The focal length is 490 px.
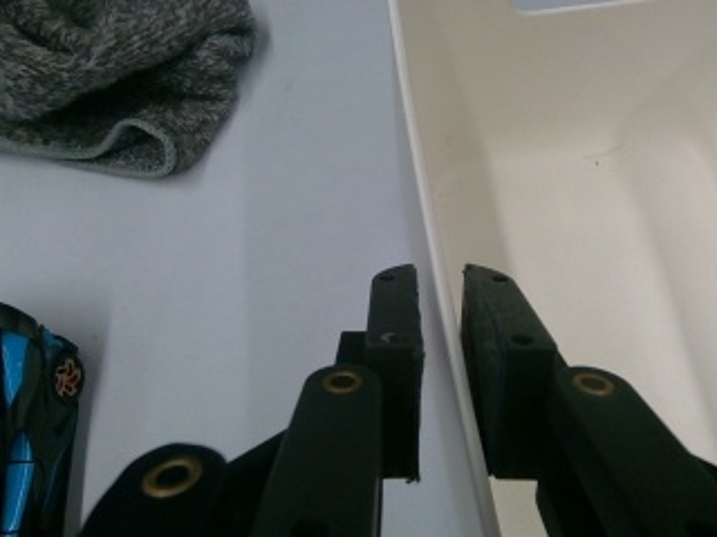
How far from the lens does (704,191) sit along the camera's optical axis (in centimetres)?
23.0

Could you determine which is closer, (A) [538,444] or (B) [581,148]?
(A) [538,444]

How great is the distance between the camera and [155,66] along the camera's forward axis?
0.836 feet

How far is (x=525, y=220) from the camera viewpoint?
236mm

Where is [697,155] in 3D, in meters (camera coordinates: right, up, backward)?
(0.170, 0.057, -0.232)

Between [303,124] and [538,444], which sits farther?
[303,124]

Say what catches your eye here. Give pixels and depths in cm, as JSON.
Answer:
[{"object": "white plastic bin", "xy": [630, 211], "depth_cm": 23.3}]

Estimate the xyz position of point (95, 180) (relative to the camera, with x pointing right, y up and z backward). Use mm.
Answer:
(-140, 47, -268)

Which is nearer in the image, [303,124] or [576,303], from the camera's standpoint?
[576,303]

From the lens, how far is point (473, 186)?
243 mm

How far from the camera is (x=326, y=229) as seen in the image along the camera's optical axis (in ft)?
0.816

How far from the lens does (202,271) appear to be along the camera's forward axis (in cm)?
24.6

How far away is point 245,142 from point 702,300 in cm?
24.3

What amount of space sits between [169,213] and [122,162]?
0.128 ft

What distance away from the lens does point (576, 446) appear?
0.060 meters

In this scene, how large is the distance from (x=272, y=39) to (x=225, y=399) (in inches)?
8.18

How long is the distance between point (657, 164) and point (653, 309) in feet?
0.253

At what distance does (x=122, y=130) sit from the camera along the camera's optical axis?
250mm
